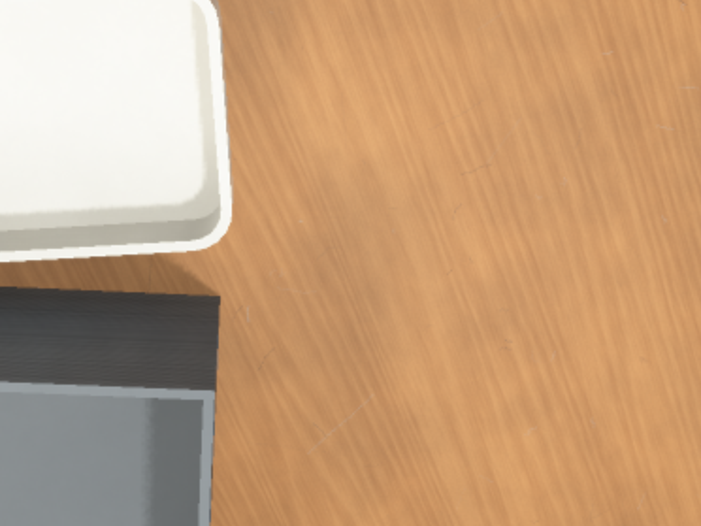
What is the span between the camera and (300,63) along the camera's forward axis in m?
0.366

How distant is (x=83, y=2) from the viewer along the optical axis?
0.347m

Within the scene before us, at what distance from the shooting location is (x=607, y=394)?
0.431m

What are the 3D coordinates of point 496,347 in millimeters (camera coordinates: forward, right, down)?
(418, 59, 34)

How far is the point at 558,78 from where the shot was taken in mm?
378

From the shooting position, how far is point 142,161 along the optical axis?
37.1cm

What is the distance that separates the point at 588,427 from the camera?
1.431ft

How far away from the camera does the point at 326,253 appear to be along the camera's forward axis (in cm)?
39.5

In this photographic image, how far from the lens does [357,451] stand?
0.430 m

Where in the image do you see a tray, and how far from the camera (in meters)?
(29, 119), 0.360 meters

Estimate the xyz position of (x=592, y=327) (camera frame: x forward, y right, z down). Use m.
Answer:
(0.418, 0.098, 0.026)
